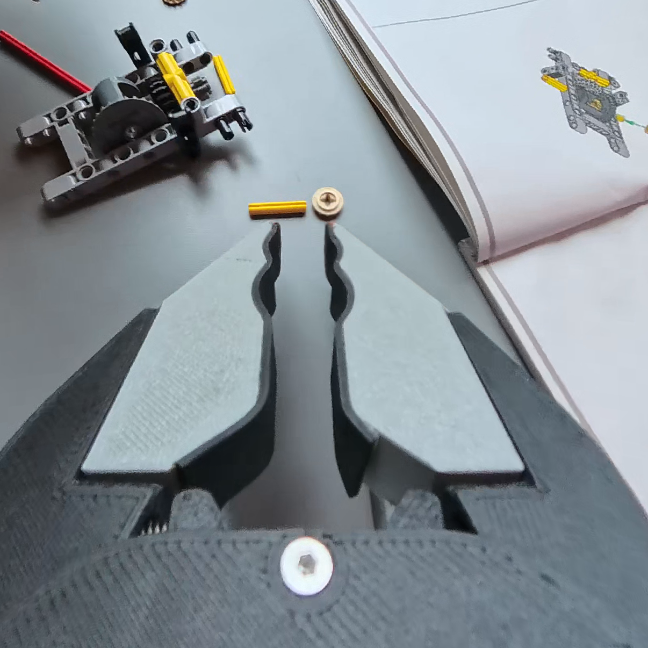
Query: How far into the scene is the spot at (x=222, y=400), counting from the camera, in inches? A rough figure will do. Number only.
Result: 3
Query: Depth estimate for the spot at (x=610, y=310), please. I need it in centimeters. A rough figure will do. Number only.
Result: 17
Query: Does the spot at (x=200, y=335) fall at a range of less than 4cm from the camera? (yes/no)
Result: no
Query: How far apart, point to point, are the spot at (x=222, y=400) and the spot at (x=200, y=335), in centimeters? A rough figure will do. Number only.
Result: 2
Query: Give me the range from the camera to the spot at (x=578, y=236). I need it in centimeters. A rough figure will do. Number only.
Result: 18
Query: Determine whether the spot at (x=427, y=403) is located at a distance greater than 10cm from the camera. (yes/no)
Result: no
